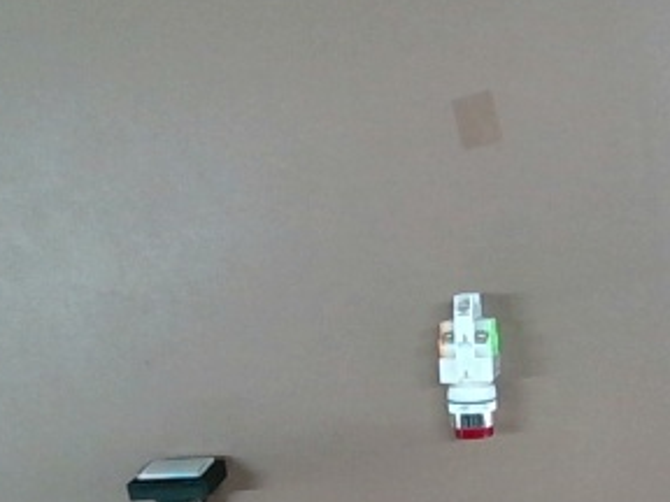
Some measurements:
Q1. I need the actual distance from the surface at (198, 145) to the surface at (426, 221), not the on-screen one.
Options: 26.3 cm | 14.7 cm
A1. 14.7 cm

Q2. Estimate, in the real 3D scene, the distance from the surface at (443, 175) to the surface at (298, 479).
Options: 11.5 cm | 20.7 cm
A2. 20.7 cm

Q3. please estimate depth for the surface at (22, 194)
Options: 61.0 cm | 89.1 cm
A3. 61.0 cm

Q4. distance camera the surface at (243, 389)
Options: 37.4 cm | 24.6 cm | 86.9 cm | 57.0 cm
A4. 57.0 cm

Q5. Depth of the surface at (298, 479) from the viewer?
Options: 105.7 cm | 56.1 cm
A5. 56.1 cm

